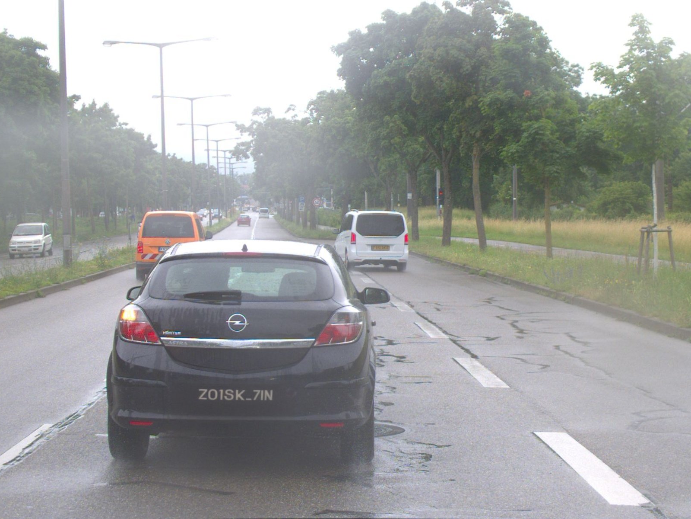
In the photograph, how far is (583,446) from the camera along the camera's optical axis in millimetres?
10458

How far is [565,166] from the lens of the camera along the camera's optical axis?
127ft

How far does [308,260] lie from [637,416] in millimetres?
4637

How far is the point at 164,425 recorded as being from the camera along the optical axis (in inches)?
328

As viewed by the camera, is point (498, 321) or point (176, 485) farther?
point (498, 321)

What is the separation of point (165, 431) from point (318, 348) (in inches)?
38.6

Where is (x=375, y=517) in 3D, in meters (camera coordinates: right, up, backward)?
(0.16, -1.36, -7.85)

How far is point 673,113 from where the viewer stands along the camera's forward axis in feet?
95.5

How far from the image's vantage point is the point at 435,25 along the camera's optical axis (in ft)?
208

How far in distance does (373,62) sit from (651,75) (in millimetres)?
38573

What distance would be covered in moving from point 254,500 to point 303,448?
1.30ft

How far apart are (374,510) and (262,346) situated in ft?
3.77

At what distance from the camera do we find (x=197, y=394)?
826cm

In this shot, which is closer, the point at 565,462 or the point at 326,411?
the point at 326,411

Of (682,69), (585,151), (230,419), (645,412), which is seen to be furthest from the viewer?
(585,151)

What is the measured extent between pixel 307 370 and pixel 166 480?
3.46 feet

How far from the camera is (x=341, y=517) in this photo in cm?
809

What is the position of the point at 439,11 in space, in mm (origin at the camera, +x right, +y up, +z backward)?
(4021, 10501, -63155)

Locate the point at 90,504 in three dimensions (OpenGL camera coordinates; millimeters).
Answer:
(-1402, -1331, -8105)

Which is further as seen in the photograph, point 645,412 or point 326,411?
point 645,412

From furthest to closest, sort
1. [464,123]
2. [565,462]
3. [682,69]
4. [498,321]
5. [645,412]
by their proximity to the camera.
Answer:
[464,123] → [682,69] → [498,321] → [645,412] → [565,462]

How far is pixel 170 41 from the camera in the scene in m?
71.9

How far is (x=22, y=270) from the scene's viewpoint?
3213 cm
